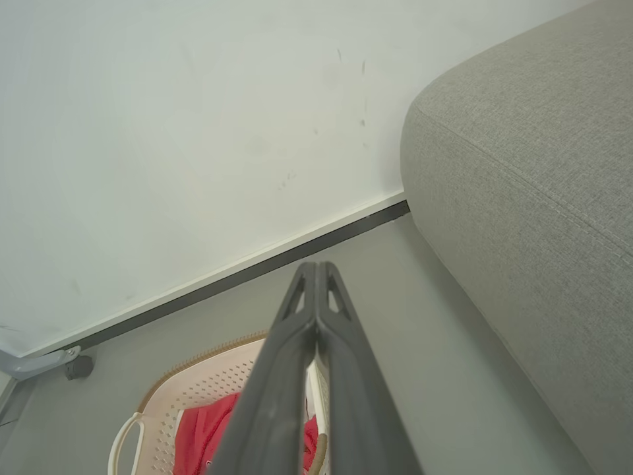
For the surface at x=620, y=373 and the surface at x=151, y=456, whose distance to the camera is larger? The surface at x=151, y=456
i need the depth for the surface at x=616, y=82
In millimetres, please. Roughly 254 millimetres
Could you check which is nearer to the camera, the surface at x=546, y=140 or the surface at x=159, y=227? The surface at x=546, y=140
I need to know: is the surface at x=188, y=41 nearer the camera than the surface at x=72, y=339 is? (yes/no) Yes
